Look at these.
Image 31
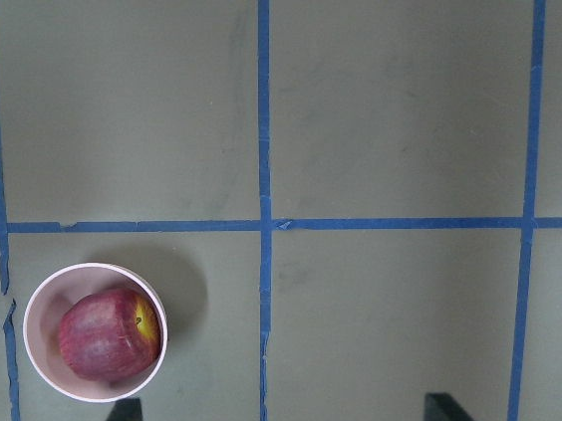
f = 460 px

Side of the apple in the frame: left.
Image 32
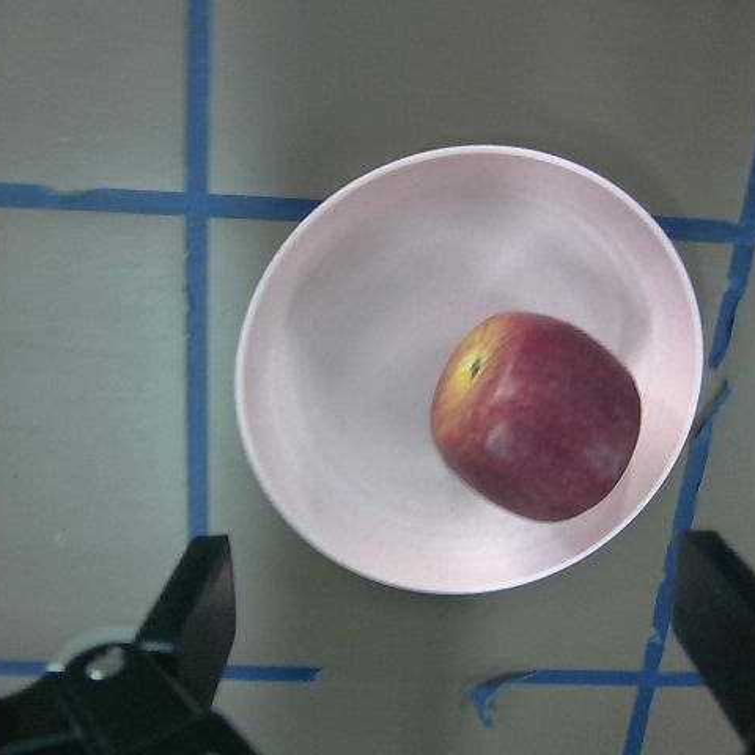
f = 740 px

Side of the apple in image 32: right.
